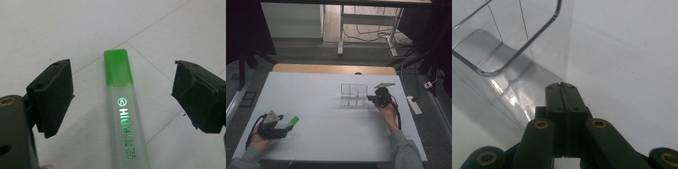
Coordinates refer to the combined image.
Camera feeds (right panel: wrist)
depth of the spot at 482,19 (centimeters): 20
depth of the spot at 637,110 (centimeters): 15
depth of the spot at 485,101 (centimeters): 15
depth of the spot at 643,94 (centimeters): 16
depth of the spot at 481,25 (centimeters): 19
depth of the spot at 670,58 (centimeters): 18
